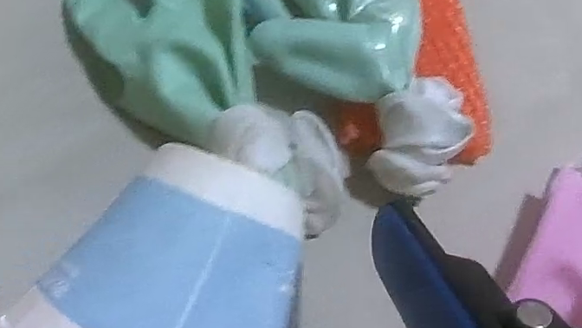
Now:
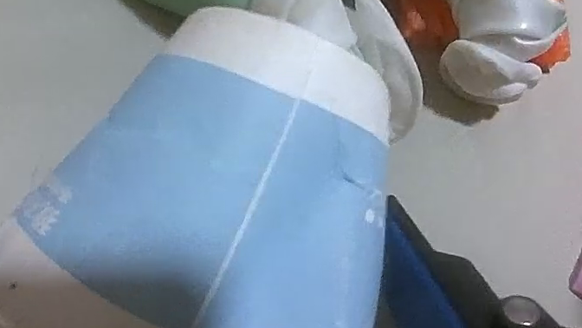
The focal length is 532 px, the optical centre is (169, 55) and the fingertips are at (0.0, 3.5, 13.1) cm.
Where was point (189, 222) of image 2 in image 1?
[159, 293]
